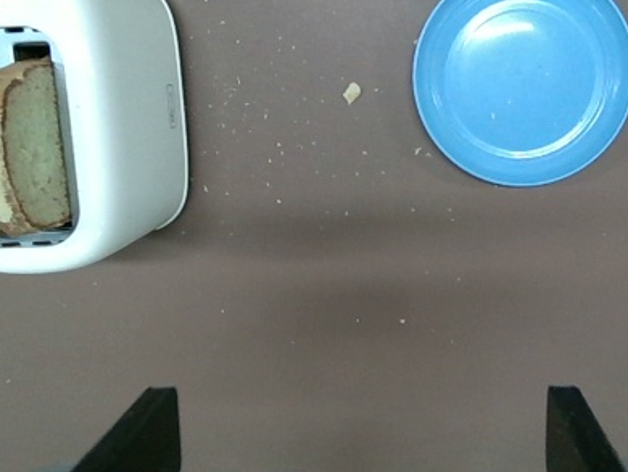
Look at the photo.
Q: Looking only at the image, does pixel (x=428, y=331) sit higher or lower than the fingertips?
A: Higher.
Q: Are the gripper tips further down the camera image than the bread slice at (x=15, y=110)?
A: Yes.
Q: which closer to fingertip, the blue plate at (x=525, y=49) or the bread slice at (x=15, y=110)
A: The bread slice.
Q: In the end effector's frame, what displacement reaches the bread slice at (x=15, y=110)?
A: Left by 225 mm, up by 76 mm, forward by 217 mm.
